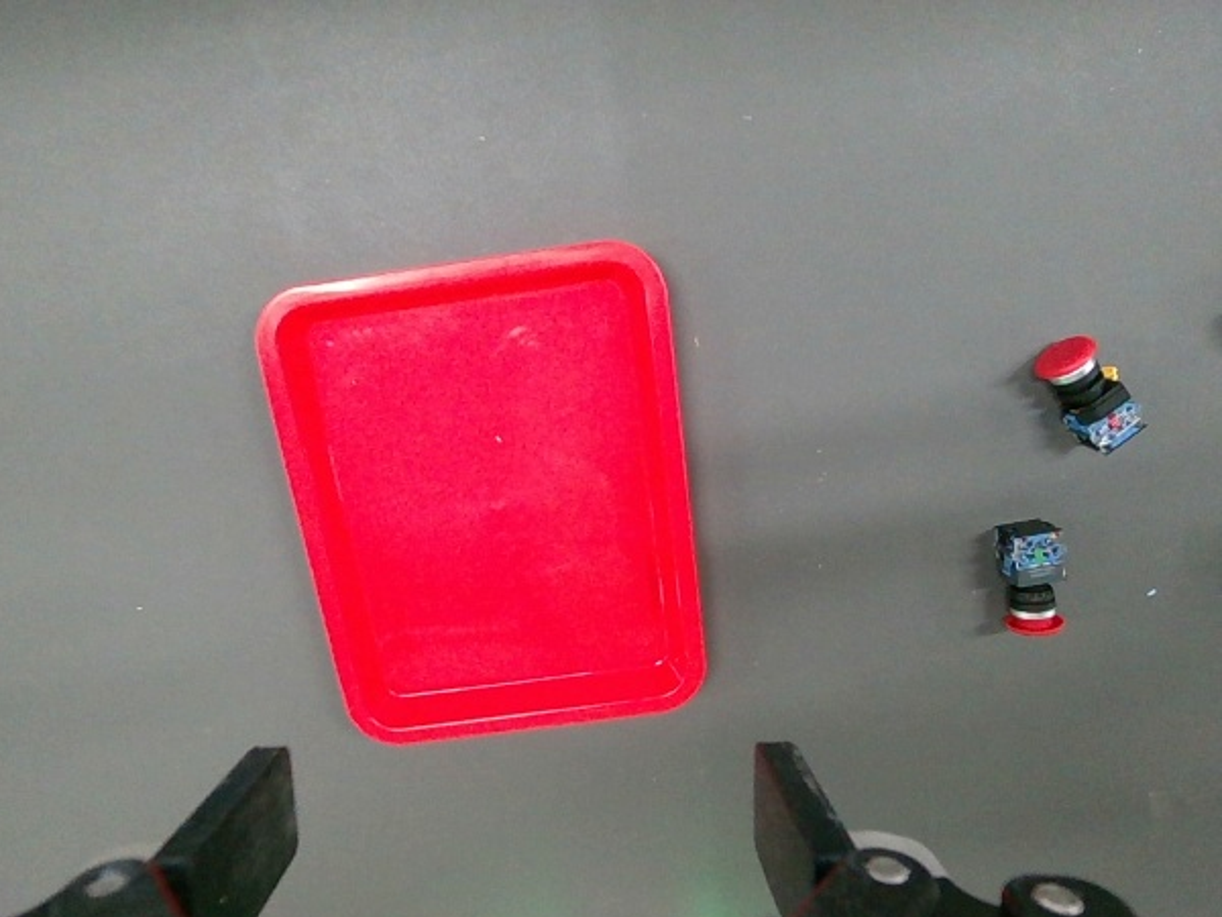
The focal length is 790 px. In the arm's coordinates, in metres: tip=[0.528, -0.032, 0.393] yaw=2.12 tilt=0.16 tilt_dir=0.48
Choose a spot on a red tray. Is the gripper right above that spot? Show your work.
Red tray: pixel (477, 412)
Where the gripper would land: (567, 448)
Gap right in the image ≈ -0.062 m
Gap up in the image ≈ 0.026 m
Image right, in the arm's axes = (cos(yaw), sin(yaw)) = (cos(2.12), sin(2.12)) = (-0.522, 0.853)
Image up, in the arm's axes = (-sin(yaw), cos(yaw)) = (-0.853, -0.522)
Move = gap right × image right + gap up × image up = -0.062 × (-0.522, 0.853) + 0.026 × (-0.853, -0.522) = (0.010, -0.066) m
New position = tip + move = (0.528, -0.032) + (0.010, -0.066) = (0.538, -0.098) m
Length of the move = √(0.010² + (-0.066)²) = 0.067 m
Lined up (within 0.02 m)? 0.067 ≥ 0.02, so no
